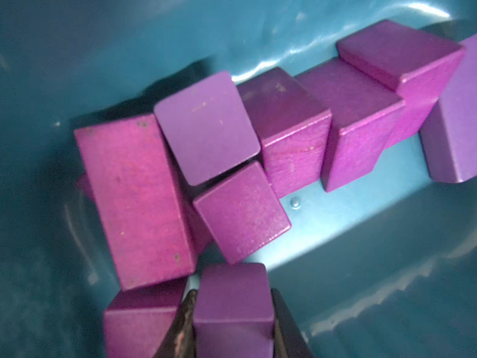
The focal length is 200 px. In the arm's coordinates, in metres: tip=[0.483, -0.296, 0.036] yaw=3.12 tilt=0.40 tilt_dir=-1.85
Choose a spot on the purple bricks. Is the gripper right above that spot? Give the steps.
Purple bricks: at (208, 127)
Where the gripper would land: (237, 298)
Offset right in the picture ≈ -0.012 m
Offset up in the picture ≈ 0.070 m
Picture right, in the arm's axes = (cos(yaw), sin(yaw)) = (cos(3.12), sin(3.12)) = (-1.000, 0.022)
Picture up, in the arm's axes = (-sin(yaw), cos(yaw)) = (-0.022, -1.000)
Move = offset right × picture right + offset up × picture up = -0.012 × (-1.000, 0.022) + 0.070 × (-0.022, -1.000) = (0.010, -0.070) m
Goal = tip + move = (0.483, -0.296) + (0.010, -0.070) = (0.493, -0.366) m
Length of the move = √(0.010² + (-0.070)²) = 0.071 m
Lined up (within 0.02 m)? 0.071 ≥ 0.02, so no
